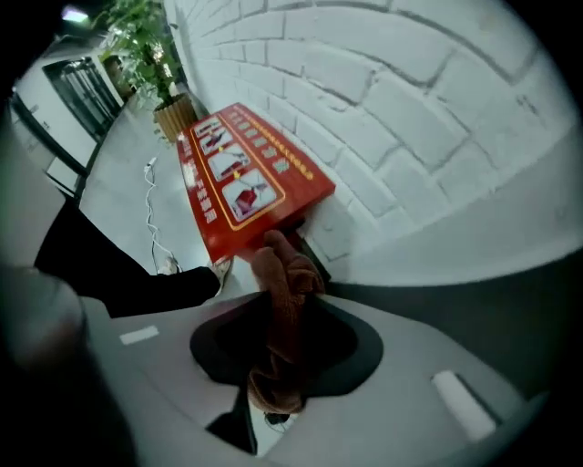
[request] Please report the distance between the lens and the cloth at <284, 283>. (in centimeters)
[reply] 9.8
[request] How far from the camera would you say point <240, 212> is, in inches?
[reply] 6.6
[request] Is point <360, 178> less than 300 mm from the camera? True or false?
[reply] True
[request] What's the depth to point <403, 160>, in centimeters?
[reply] 12.5
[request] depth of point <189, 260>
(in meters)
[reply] 0.668
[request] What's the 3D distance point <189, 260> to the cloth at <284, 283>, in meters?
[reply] 0.815
